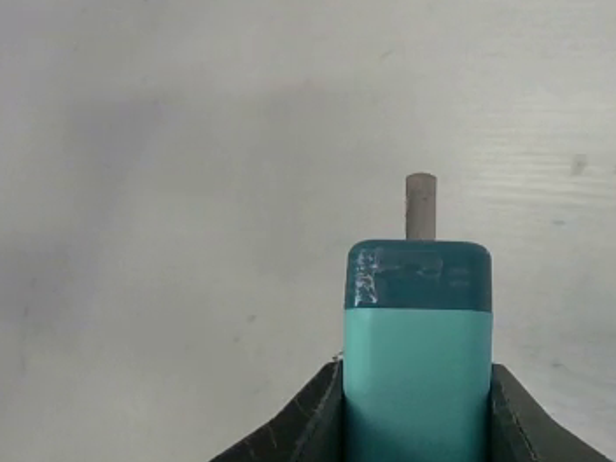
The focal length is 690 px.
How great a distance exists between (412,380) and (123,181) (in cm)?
33.0

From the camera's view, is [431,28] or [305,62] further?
[305,62]

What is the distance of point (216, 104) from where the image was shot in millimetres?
366

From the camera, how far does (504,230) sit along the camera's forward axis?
0.24 meters

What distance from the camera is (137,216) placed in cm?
40.6

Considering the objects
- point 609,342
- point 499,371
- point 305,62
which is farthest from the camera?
point 305,62

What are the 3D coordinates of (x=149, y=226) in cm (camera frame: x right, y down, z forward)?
(-8.5, -0.1, 39.7)

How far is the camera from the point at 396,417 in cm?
11.7

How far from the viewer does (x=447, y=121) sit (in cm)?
26.3

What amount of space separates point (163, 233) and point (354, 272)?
0.28 meters

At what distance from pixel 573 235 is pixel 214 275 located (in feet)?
0.62

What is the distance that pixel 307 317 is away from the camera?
305 mm

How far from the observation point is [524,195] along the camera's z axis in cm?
23.6

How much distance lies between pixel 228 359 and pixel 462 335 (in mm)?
236

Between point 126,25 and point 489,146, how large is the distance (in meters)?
0.27

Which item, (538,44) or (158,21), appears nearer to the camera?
(538,44)

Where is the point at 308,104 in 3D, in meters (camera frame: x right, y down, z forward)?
(0.001, -0.056, 0.318)

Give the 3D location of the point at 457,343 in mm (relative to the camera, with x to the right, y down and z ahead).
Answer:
(26, 20, 118)

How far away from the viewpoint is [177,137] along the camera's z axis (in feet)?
1.27

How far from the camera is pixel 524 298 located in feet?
0.76

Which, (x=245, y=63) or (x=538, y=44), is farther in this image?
(x=245, y=63)

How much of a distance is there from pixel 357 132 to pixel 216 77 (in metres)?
0.10

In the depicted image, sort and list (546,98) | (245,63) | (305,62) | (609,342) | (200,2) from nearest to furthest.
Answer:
1. (609,342)
2. (546,98)
3. (305,62)
4. (245,63)
5. (200,2)
